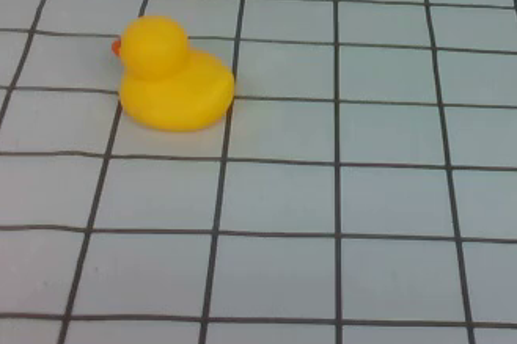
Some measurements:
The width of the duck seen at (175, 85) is 5.0 cm.
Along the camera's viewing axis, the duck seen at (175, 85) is 38.6 cm out.
